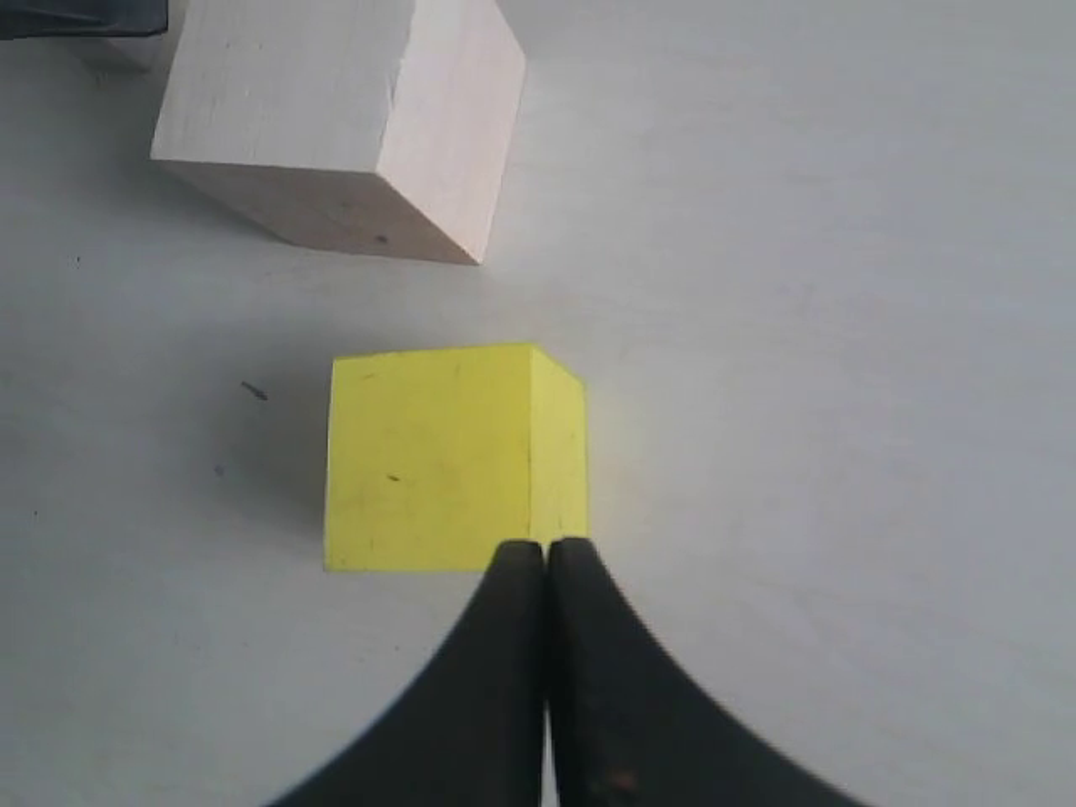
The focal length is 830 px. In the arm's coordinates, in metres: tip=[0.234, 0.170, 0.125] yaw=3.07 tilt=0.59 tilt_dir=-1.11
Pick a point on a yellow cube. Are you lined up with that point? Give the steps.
Yellow cube: pixel (458, 446)
Going straight down, the gripper lands at: (682, 546)
Offset right in the picture ≈ -0.051 m
Offset up in the picture ≈ 0.027 m
Picture right, in the arm's axes = (cos(yaw), sin(yaw)) = (cos(3.07), sin(3.07)) = (-0.997, 0.072)
Picture up, in the arm's axes = (-sin(yaw), cos(yaw)) = (-0.072, -0.997)
Move = offset right × picture right + offset up × picture up = -0.051 × (-0.997, 0.072) + 0.027 × (-0.072, -0.997) = (0.049, -0.031) m
Target = tip + move = (0.234, 0.170) + (0.049, -0.031) = (0.283, 0.139) m
Distance to move = √(0.049² + (-0.031)²) = 0.058 m
Lined up (within 0.02 m)? 0.058 ≥ 0.02, so no
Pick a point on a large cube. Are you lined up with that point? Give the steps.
Large cube: pixel (348, 125)
Going straight down, the gripper lands at: (682, 546)
Offset right in the picture ≈ -0.079 m
Offset up in the picture ≈ 0.115 m
Picture right, in the arm's axes = (cos(yaw), sin(yaw)) = (cos(3.07), sin(3.07)) = (-0.997, 0.072)
Picture up, in the arm's axes = (-sin(yaw), cos(yaw)) = (-0.072, -0.997)
Move = offset right × picture right + offset up × picture up = -0.079 × (-0.997, 0.072) + 0.115 × (-0.072, -0.997) = (0.070, -0.120) m
Target = tip + move = (0.234, 0.170) + (0.070, -0.120) = (0.304, 0.050) m
Distance to move = √(0.070² + (-0.120)²) = 0.139 m
Lined up (within 0.02 m)? 0.139 ≥ 0.02, so no
